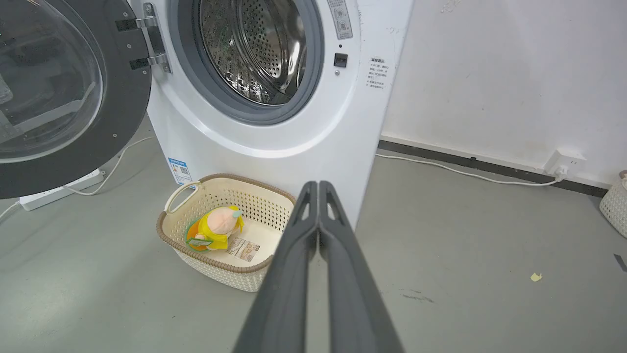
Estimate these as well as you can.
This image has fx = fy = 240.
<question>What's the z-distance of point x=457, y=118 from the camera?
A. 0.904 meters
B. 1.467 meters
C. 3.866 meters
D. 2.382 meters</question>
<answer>A.</answer>
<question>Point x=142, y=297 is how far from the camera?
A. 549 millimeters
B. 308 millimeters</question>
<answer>A.</answer>
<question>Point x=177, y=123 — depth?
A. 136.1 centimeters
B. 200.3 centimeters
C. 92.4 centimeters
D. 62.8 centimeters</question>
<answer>D.</answer>
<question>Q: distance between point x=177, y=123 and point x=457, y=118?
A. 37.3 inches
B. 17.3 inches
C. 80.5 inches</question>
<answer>A.</answer>
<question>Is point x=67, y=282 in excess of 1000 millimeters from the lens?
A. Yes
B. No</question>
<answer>B.</answer>
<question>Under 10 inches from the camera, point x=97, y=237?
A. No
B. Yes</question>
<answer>A.</answer>
